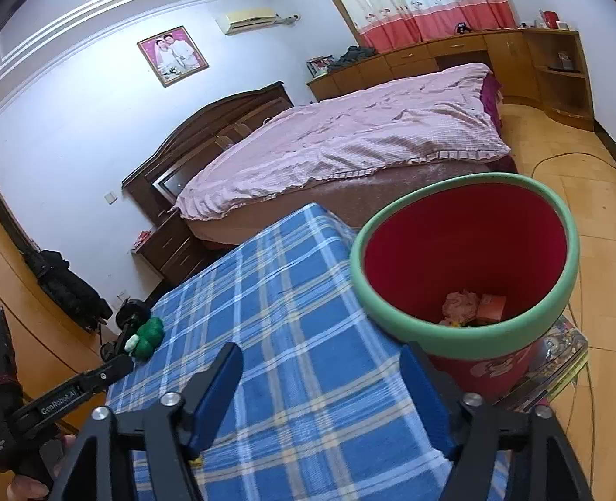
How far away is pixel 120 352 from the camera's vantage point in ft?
1.374

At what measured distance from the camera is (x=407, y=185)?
2.244 feet

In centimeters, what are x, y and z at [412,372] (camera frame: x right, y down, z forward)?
(4.1, 4.7, 9.2)

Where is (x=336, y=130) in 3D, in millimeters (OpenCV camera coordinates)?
(132, -580, 1198)

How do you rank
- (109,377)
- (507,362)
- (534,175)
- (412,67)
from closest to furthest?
1. (109,377)
2. (507,362)
3. (534,175)
4. (412,67)

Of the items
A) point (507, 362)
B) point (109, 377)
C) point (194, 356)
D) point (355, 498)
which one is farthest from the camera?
point (194, 356)

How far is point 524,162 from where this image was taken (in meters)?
1.100

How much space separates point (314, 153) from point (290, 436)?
0.950 meters

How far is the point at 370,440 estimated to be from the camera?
0.155m

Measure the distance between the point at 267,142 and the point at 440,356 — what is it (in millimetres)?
2000

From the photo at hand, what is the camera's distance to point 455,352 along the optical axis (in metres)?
0.169

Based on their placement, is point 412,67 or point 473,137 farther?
point 412,67

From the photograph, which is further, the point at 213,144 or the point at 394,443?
the point at 213,144

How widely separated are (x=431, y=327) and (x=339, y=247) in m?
0.197

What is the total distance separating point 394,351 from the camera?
201 mm

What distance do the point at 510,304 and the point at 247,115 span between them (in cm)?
276.3

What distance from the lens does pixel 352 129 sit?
1.085 m

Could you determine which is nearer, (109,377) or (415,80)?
(109,377)

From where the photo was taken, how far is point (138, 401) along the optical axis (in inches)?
12.82

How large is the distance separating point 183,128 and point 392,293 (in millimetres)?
2414

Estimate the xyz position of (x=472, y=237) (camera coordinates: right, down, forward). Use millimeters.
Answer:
(237, -24, 337)

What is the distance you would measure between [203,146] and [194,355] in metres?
2.273

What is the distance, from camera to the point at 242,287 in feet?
1.352
